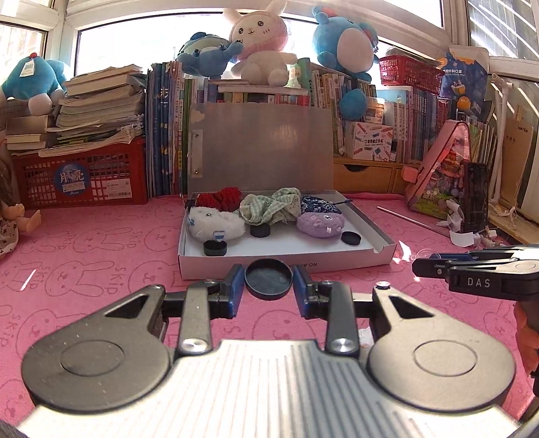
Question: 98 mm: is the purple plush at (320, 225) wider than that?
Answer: no

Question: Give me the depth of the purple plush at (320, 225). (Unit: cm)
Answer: 38.3 cm

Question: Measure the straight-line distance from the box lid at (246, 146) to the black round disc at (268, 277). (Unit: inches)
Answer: 16.3 in

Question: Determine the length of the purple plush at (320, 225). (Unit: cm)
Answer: 7.8 cm

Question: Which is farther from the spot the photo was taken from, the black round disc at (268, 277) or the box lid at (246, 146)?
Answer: the box lid

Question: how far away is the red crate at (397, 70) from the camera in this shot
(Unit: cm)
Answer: 58.5 cm

